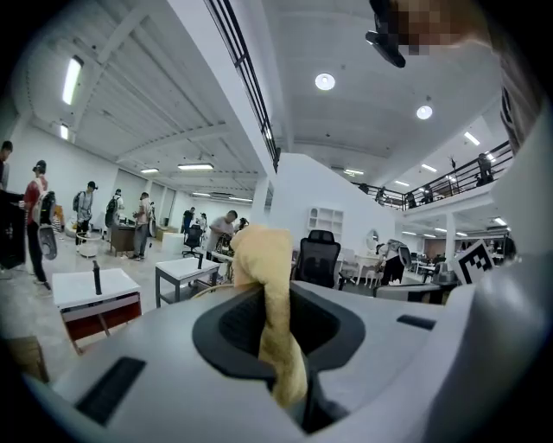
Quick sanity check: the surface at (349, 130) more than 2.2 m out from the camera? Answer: yes
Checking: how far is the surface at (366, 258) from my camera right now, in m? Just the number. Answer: 2.987
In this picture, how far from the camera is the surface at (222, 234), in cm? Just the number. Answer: 249.5
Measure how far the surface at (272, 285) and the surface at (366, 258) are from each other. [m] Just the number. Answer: 3.968
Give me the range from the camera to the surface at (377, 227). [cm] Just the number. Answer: 333.2
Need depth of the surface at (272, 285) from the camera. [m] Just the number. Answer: 0.087
